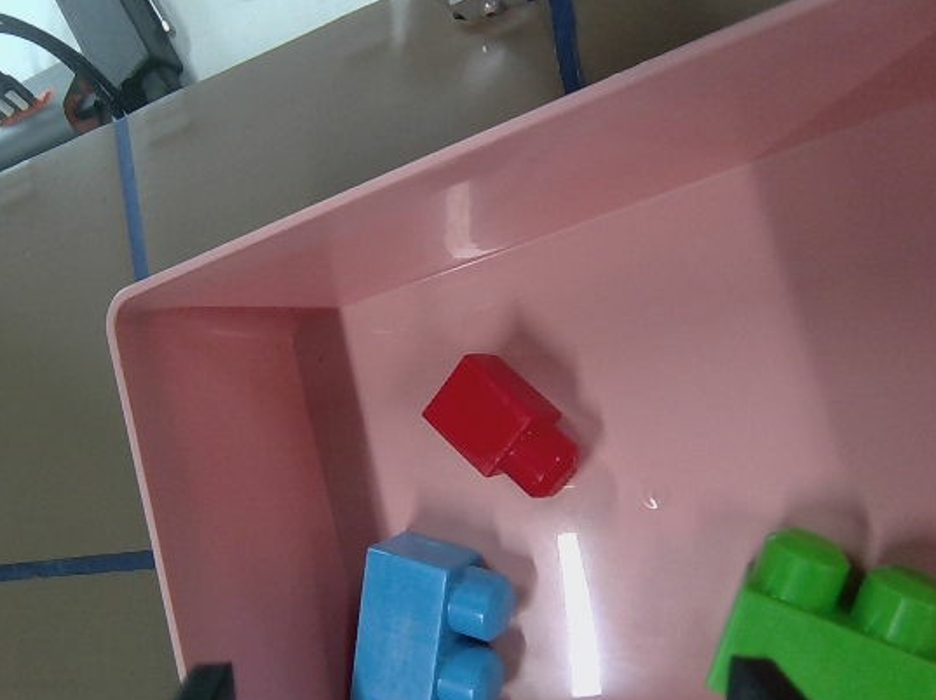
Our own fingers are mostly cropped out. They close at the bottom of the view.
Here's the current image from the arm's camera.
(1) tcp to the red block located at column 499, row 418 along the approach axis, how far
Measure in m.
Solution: 0.148 meters
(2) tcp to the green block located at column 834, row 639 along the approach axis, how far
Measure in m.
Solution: 0.093 meters
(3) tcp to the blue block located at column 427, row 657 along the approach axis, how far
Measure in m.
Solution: 0.158 meters
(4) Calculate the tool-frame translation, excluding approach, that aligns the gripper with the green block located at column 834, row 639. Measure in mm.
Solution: right: 120 millimeters, then down: 33 millimeters
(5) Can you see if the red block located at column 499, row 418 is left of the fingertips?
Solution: no
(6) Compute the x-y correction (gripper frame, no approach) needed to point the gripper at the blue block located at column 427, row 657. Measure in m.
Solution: left: 0.008 meters, then down: 0.069 meters
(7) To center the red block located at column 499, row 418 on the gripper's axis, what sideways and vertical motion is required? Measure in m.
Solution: right: 0.019 meters, then up: 0.029 meters
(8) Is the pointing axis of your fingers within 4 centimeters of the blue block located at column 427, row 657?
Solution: no
